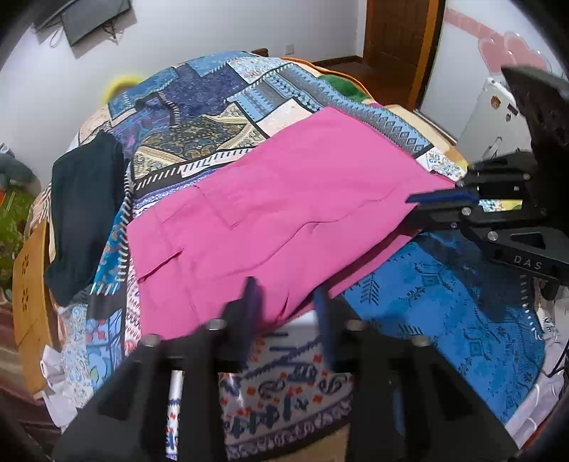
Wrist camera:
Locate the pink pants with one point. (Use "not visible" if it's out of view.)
(284,213)

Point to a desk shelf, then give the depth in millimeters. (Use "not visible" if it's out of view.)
not visible

